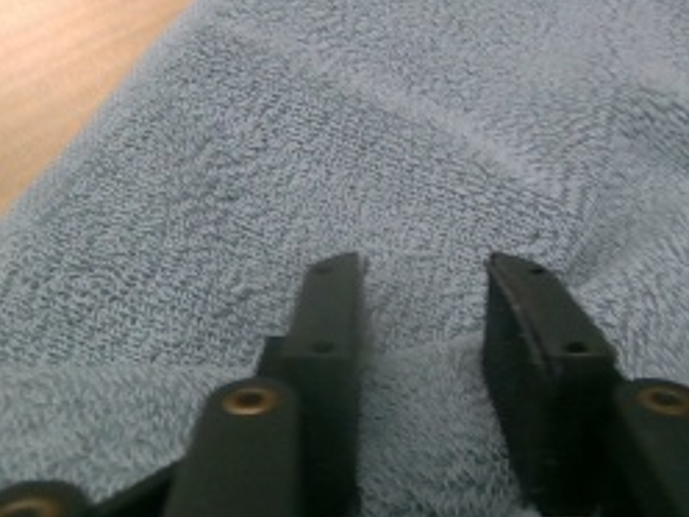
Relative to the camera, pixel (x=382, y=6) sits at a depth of 6.2 in.
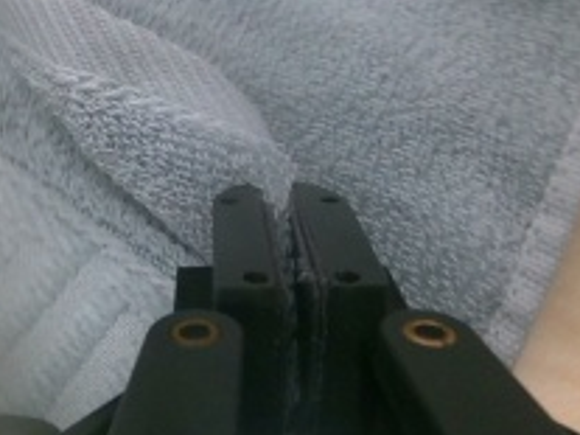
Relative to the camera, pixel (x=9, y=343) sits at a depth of 4.2 in.
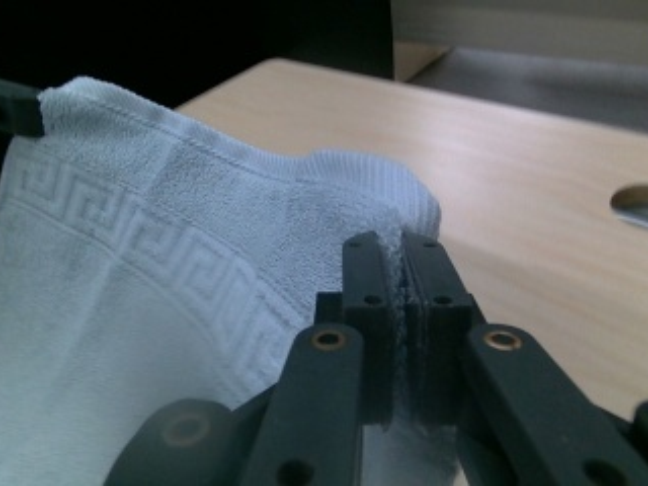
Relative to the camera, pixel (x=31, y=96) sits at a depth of 10.4 in.
